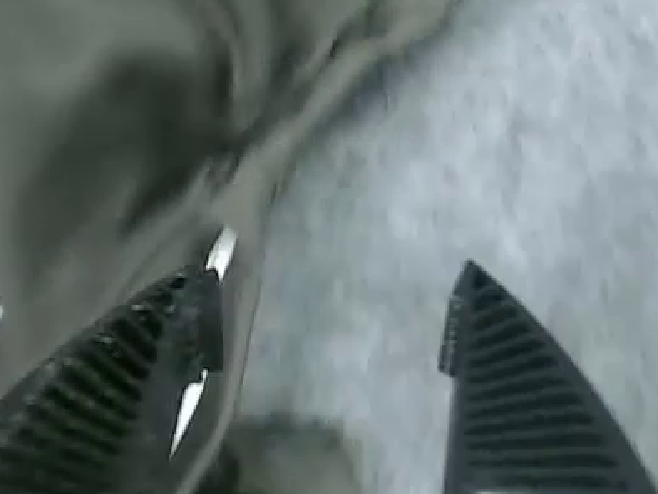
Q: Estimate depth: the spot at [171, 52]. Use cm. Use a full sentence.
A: The spot at [171, 52] appears at a camera distance of 18.7 centimeters.
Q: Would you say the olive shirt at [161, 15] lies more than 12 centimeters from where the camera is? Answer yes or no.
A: yes
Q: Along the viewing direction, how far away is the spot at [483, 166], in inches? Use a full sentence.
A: The spot at [483, 166] is at a depth of 8.5 inches.
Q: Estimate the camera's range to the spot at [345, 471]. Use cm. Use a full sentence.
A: The estimated depth of the spot at [345, 471] from the camera is 24.1 centimeters.
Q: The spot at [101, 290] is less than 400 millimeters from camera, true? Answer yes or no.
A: yes
